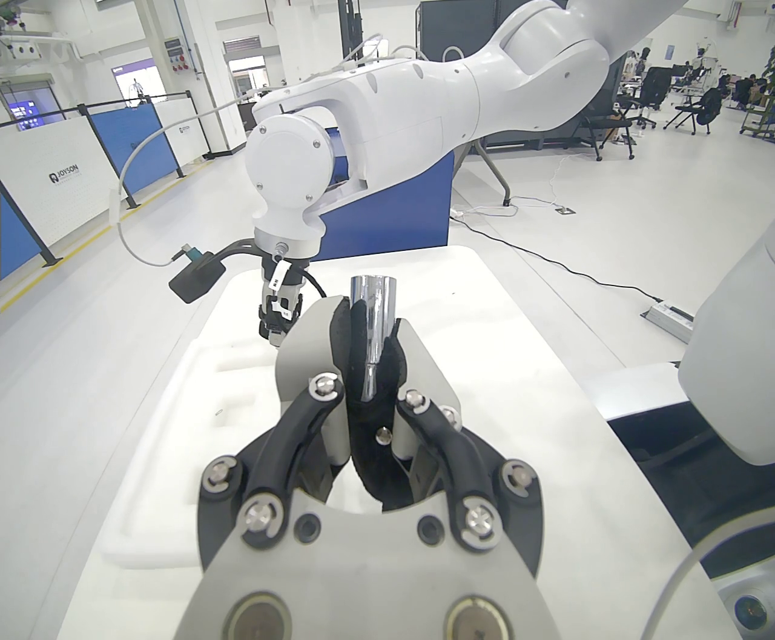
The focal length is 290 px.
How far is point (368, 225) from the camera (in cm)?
73.7
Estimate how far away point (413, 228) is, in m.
0.737
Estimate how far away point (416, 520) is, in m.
0.061
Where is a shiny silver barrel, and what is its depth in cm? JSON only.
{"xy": [375, 290], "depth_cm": 12.9}
